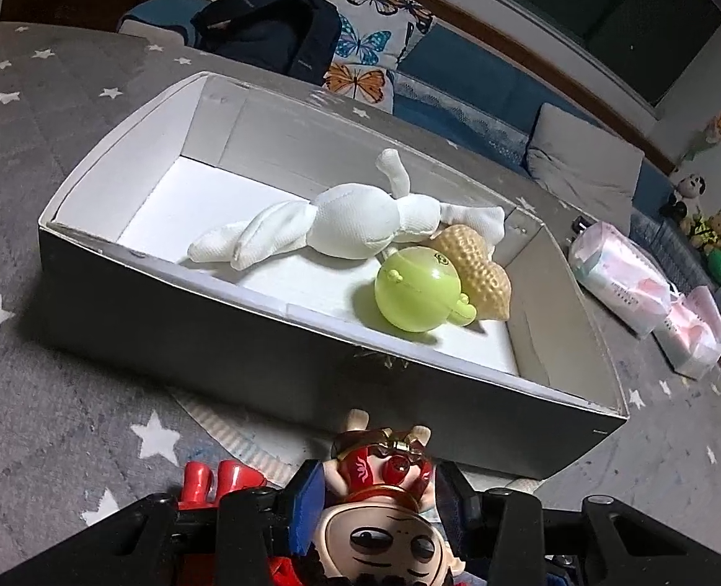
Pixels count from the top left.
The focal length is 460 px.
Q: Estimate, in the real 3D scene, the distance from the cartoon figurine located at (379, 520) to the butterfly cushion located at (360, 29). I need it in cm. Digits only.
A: 159.2
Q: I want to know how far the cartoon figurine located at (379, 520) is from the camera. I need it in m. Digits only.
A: 0.135
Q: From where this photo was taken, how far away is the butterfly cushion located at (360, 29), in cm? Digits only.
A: 139.1
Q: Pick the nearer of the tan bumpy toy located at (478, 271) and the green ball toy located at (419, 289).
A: green ball toy
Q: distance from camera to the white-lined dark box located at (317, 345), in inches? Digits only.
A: 6.3
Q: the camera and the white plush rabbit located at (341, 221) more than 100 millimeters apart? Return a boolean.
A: true
